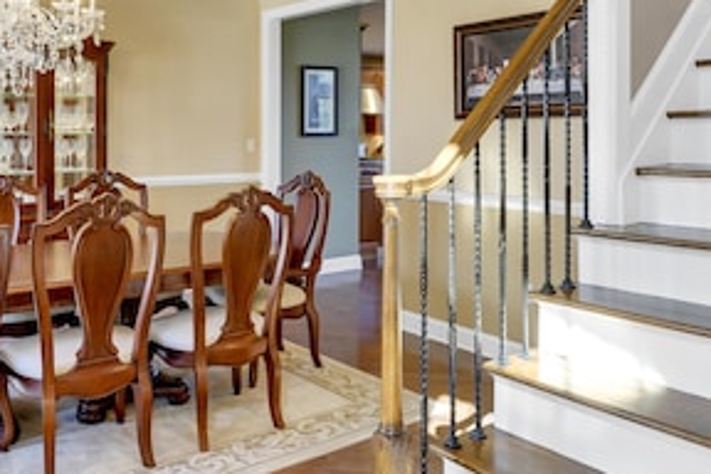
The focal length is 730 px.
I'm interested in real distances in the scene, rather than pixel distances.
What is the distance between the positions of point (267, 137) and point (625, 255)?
4.22m

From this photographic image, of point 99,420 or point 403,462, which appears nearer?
point 403,462

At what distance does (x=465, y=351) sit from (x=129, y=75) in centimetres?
330

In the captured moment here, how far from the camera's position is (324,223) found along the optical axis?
3.90m

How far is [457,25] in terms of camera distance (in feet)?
14.3

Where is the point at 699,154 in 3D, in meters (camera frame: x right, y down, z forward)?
(1.32, -0.33, 2.82)

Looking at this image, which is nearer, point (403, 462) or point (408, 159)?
point (403, 462)

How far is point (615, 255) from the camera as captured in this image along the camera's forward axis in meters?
2.50

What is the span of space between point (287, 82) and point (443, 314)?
2.85 m

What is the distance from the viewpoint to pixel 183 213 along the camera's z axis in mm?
5941

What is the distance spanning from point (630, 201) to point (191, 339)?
6.00 ft

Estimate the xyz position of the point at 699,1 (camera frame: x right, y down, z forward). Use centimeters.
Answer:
(141, -97, 294)

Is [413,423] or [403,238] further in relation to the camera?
[403,238]

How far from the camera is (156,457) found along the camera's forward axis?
2.94m

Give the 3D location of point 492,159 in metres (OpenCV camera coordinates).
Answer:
(0.80, -0.48, 4.29)

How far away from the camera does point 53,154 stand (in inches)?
197

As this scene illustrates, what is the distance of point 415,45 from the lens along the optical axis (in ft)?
15.4

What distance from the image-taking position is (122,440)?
3102 mm

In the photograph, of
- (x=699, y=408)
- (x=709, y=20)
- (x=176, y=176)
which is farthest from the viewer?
(x=176, y=176)

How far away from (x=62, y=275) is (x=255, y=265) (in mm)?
784

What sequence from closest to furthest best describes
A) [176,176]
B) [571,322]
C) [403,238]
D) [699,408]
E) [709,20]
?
[699,408]
[571,322]
[709,20]
[403,238]
[176,176]

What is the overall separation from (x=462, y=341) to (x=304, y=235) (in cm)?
115

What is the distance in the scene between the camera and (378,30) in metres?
8.39
